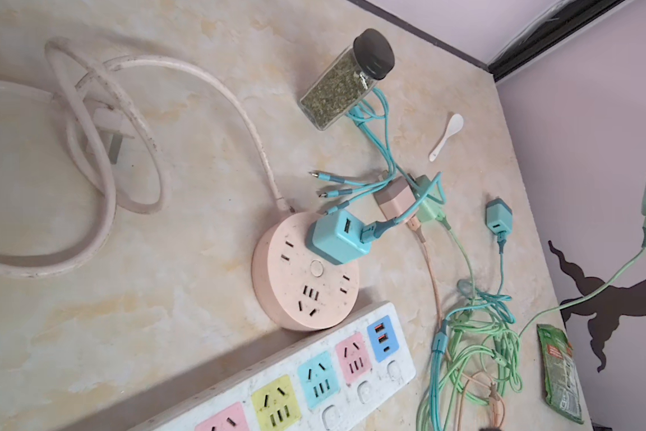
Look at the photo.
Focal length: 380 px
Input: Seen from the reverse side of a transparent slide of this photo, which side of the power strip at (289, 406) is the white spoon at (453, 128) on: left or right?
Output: left
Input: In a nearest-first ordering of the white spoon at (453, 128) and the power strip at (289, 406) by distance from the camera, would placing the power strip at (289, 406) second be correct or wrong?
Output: wrong
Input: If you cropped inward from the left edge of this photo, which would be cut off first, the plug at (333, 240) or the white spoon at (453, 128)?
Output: the plug
